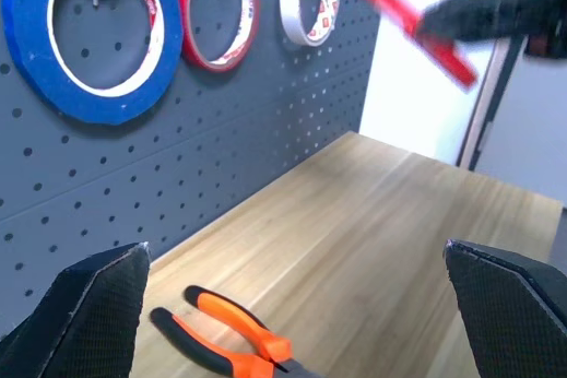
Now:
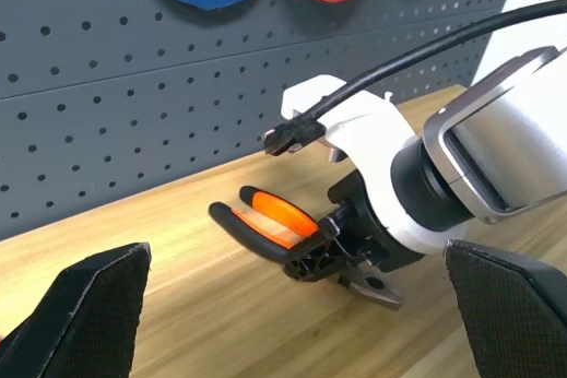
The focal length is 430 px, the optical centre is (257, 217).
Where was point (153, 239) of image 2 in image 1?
hidden
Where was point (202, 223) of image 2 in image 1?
[149, 335]
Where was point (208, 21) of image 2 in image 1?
[117, 131]
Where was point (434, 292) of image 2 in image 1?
[390, 353]
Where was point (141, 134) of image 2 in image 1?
[62, 258]
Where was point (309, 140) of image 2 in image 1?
moved
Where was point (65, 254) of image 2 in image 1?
out of view
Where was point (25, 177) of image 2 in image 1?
out of view
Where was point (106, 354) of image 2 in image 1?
on the gripper
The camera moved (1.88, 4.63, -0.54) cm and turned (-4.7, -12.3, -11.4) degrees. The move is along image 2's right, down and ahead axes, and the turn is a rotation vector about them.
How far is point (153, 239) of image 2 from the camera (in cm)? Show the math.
Same point in image 1: hidden, so can't triangulate
Depth ≈ 32.3 cm
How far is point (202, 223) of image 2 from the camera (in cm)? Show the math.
Same point in image 1: (149, 335)
Lens distortion: small
Corrected for the turn = (149, 335) rotated by (4.7, 12.3, 11.4) degrees = (227, 281)
Parallax in y = 281 − 223 = 58 px
Pixels from centre = 281 − 217 = 64 px
Depth = (focal length × move down − pixels from centre × move ahead) / parallax = (430 × 4.63 − 64 × (-0.54)) / 58 = (1990.9 − (-34.56)) / 58 = 2025.46 / 58 = 34.9 cm
